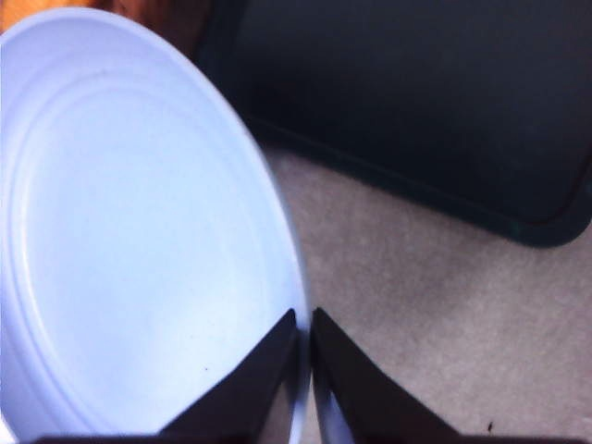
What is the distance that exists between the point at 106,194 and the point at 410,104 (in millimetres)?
178

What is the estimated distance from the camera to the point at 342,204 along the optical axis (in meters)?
0.26

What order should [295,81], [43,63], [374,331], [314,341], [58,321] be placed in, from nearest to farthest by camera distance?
[314,341], [43,63], [58,321], [374,331], [295,81]

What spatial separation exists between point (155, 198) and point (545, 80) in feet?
0.70

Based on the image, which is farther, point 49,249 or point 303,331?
point 49,249

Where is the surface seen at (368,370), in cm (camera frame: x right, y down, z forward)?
(1.3, 3.0, 8.4)

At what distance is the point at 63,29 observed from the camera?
0.444 ft

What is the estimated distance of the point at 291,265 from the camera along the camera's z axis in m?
0.11

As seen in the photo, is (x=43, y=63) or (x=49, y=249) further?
(x=49, y=249)

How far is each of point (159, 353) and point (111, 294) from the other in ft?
0.11

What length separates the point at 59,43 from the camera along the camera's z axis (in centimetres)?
14.0

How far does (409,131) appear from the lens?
0.25m

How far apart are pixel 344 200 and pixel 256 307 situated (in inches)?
5.32

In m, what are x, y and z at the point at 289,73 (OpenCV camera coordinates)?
(-0.010, -0.098, 0.278)

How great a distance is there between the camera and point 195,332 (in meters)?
0.16

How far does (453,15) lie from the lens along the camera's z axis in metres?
0.25

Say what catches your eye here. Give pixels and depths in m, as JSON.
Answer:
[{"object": "plate", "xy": [140, 232], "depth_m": 0.160}]

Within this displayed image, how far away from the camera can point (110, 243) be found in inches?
6.63
